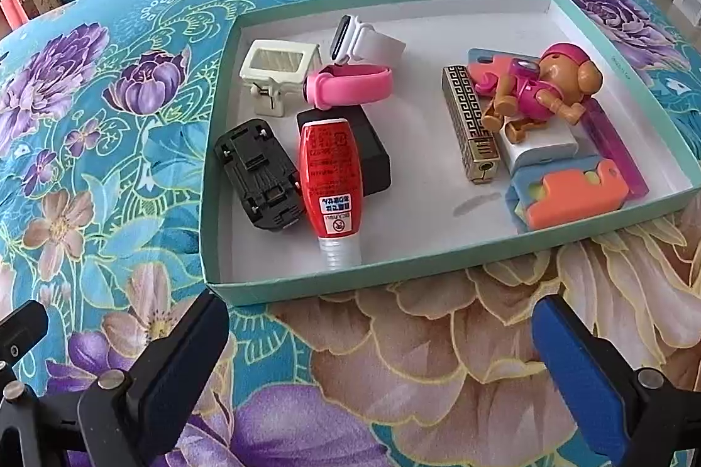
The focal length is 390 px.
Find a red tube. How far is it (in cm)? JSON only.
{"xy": [328, 151], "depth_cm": 16.7}
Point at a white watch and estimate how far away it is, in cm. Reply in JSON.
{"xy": [356, 41], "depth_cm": 22.4}
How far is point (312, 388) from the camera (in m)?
0.160
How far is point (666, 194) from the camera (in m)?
0.206
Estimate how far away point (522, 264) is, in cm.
19.0
